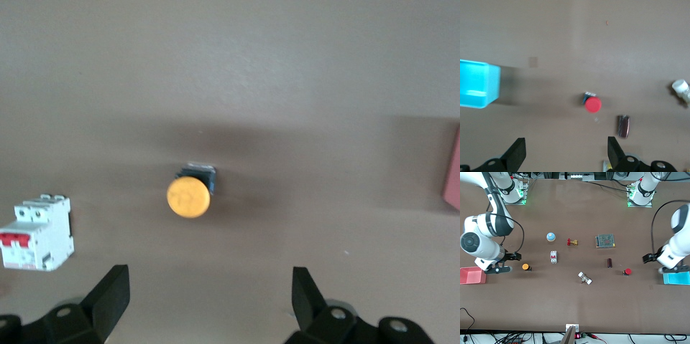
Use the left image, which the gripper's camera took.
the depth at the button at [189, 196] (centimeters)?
roughly 25.6 cm

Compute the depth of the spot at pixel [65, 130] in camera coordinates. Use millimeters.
roughly 319 mm

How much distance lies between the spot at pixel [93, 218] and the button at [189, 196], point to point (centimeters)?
roughly 16.5 cm

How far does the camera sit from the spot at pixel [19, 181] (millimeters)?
roughly 334 mm

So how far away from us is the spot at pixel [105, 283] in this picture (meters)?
roughly 0.128 m

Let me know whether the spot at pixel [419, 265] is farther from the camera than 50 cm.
no

